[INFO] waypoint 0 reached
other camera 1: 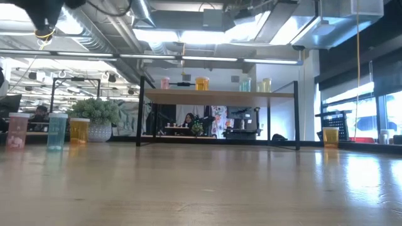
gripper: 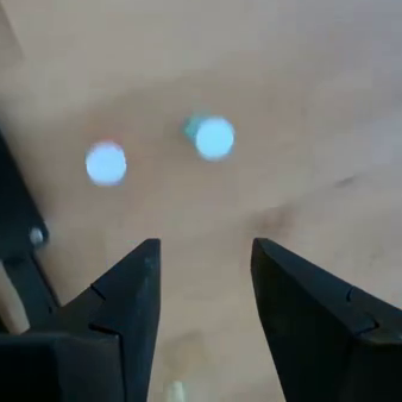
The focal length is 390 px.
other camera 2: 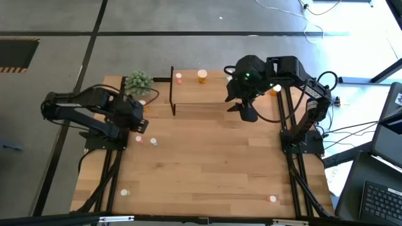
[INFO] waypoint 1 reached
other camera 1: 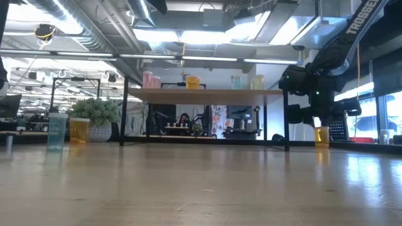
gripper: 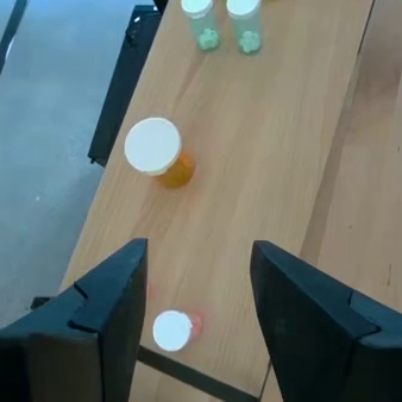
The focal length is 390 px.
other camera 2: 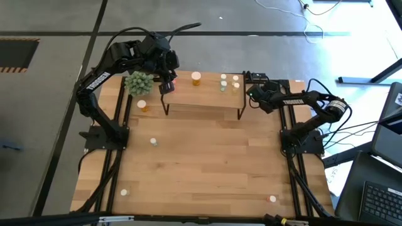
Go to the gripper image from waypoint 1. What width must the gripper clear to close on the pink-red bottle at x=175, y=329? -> It measures about 2.9 cm.
